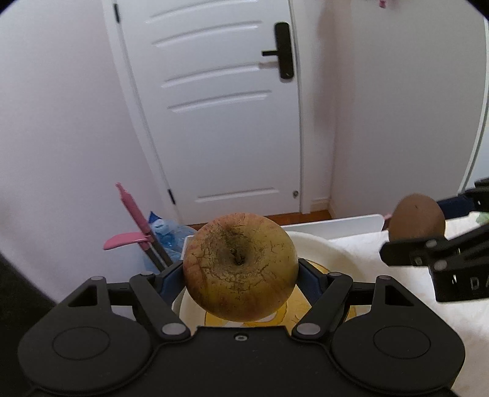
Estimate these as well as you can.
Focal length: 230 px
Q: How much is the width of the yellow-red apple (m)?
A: Maybe 0.065 meters.
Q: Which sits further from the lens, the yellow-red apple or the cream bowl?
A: My answer is the cream bowl.
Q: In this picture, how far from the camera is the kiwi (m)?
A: It's 0.123 meters away.
